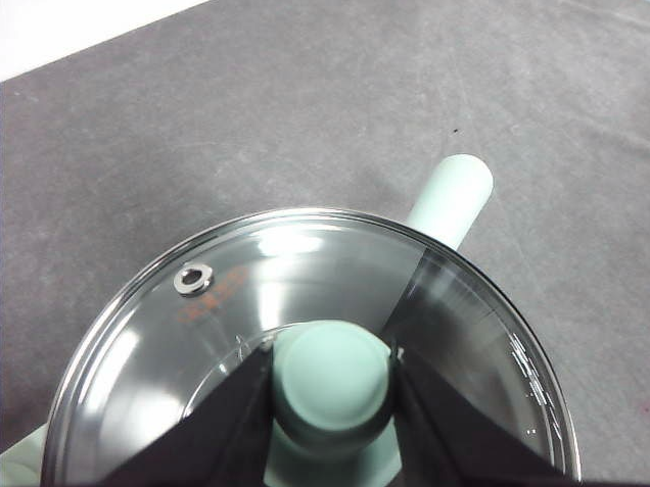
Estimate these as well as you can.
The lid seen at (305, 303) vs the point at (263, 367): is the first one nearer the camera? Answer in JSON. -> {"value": false}
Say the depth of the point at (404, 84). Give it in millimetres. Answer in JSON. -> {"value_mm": 445}
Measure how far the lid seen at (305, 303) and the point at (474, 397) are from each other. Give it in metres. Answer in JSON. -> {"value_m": 0.073}
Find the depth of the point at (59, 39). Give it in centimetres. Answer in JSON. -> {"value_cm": 42.0}
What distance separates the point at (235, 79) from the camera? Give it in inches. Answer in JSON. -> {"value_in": 16.9}
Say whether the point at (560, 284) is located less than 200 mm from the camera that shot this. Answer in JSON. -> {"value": false}
